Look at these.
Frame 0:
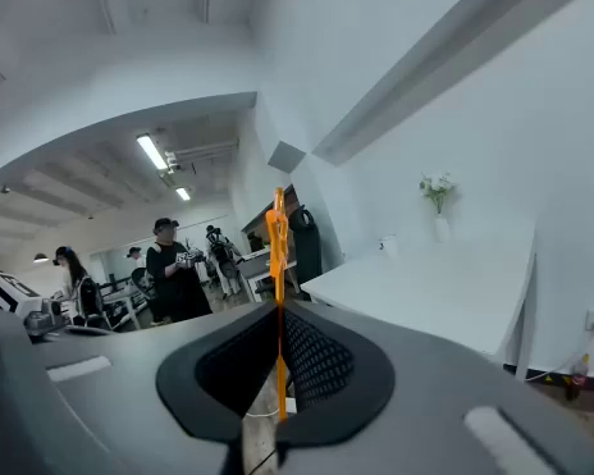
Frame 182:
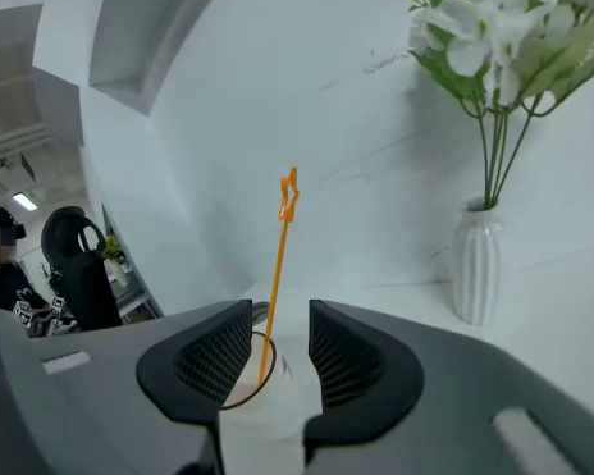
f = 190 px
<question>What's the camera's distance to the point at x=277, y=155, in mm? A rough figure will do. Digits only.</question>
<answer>271</answer>
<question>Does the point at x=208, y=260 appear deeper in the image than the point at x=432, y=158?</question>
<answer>yes</answer>
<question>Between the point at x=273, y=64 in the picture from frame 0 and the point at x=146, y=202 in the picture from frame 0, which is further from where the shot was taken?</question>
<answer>point at x=146, y=202 in the picture from frame 0</answer>
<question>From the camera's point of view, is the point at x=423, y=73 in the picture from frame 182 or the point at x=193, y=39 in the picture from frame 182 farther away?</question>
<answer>point at x=193, y=39 in the picture from frame 182</answer>
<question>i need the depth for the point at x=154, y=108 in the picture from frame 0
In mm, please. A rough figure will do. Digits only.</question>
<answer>951</answer>
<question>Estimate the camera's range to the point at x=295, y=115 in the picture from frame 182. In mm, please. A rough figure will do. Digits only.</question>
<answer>225</answer>
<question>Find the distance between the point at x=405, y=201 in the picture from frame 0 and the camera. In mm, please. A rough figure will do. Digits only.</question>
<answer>910</answer>
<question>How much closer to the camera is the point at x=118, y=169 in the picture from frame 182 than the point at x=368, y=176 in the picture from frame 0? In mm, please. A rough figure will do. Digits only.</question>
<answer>707</answer>
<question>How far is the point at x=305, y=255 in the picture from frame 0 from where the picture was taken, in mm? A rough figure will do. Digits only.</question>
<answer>1343</answer>
